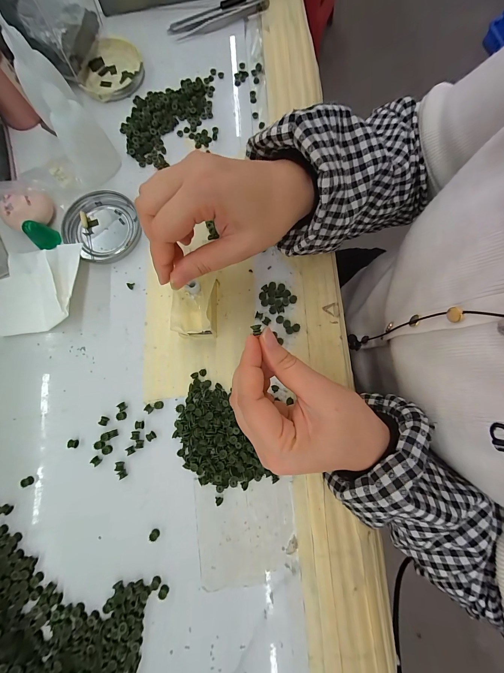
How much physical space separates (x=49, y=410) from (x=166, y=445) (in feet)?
0.382

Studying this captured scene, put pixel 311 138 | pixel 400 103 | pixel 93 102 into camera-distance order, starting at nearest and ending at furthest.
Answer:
pixel 311 138, pixel 400 103, pixel 93 102

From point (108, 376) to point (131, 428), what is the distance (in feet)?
0.180

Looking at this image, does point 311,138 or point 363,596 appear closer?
point 311,138

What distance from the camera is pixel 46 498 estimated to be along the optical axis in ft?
0.776

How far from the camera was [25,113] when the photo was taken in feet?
0.980

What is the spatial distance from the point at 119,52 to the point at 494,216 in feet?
1.451

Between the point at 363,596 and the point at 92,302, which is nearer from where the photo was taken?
the point at 363,596

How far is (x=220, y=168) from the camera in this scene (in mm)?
163

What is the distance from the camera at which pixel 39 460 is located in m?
0.242

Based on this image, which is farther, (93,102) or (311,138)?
(93,102)

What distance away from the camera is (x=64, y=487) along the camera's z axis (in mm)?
238

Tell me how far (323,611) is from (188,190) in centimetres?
33.6

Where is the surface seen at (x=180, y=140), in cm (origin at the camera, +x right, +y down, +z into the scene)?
(-8.1, -22.4, 30.3)

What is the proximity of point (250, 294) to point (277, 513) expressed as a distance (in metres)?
0.203

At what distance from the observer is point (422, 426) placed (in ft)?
0.579

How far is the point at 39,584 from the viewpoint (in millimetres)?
223

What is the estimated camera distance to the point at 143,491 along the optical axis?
23.8 cm

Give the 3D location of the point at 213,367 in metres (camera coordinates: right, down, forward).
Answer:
(-0.037, 0.030, 0.257)

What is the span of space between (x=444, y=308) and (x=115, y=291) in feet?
0.964

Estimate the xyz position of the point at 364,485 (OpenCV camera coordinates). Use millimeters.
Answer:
(72, 96, 171)

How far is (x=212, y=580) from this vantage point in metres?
0.227

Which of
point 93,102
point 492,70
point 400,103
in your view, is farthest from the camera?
point 93,102
